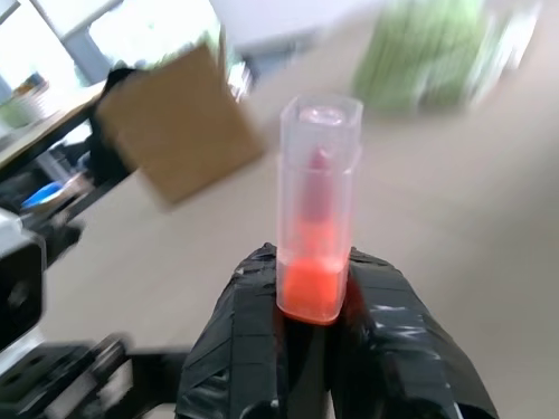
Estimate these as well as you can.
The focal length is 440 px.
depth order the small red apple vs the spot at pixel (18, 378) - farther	Not in this picture.
